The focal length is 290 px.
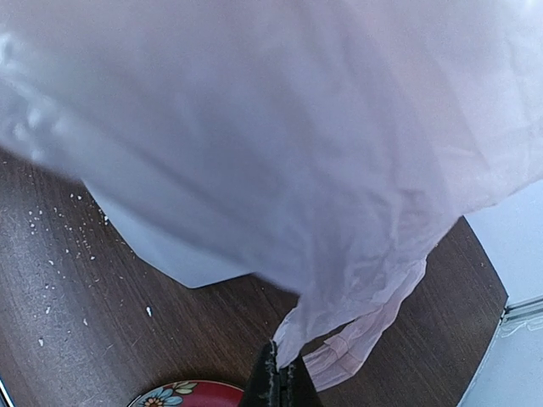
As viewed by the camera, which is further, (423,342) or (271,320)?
(423,342)

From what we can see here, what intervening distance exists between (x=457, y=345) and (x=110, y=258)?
0.476 meters

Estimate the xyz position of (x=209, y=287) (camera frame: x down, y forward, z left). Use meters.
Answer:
(0.084, 0.269, 0.065)

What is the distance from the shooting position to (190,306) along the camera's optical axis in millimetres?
254

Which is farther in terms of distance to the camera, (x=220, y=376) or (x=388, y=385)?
(x=388, y=385)

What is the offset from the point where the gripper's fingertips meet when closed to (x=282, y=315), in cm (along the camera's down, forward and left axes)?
(6.3, 18.9, -0.5)

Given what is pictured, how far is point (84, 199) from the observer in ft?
0.845

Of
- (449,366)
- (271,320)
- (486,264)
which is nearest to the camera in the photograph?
(271,320)

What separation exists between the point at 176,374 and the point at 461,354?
0.402 metres

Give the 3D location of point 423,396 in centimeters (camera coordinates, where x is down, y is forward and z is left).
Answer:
(25.8, 28.5, -19.6)

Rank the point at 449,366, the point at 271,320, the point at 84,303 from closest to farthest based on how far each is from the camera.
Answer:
the point at 84,303, the point at 271,320, the point at 449,366

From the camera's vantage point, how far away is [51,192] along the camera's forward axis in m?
0.245

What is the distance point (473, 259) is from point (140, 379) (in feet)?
1.753

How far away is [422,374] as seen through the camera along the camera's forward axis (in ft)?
0.985

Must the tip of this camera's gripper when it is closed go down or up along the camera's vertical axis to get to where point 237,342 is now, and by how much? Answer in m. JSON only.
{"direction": "down", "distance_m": 0.081}

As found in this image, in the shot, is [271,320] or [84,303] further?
[271,320]

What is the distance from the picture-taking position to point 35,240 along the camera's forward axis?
0.716 feet

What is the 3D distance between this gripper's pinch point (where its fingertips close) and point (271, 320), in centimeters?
19.4

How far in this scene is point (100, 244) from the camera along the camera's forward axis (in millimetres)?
246

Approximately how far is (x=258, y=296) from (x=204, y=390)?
0.110m

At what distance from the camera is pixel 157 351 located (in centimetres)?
22.3

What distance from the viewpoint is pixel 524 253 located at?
1.300ft

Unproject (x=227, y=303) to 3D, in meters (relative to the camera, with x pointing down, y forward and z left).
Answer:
(0.099, 0.268, 0.047)

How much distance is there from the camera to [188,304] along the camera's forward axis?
254 mm

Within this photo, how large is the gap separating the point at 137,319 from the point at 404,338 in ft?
1.026

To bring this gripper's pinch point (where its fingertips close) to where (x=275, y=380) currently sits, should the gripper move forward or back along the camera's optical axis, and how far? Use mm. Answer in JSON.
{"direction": "back", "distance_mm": 21}

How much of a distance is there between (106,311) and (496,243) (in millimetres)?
627
